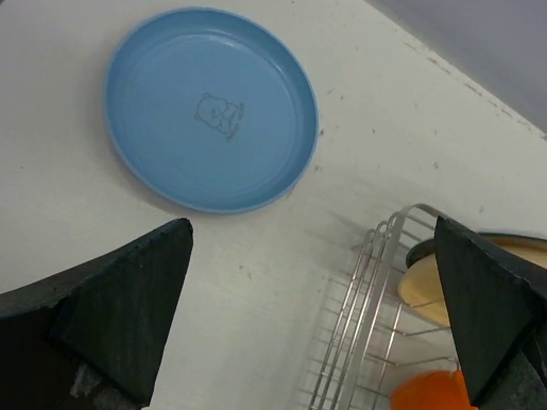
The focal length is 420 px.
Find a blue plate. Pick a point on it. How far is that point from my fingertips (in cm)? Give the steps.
Where the fingertips would meet: at (308, 247), depth ≈ 14.8 cm
Blue plate: at (210, 100), depth ≈ 40.3 cm
Ahead = object depth − fingertip depth = 40.3 − 14.8 = 25.5 cm
Right of the fingertips ≈ -11.0 cm
Down from the fingertips ≈ -10.1 cm
Distance = √(ahead² + right² + down²) = √(25.5² + (-11.0)² + (-10.1)²) = 29.6 cm
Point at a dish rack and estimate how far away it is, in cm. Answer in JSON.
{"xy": [399, 345], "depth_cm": 44.7}
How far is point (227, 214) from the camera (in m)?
0.40
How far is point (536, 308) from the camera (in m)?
0.08
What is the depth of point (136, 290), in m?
0.11
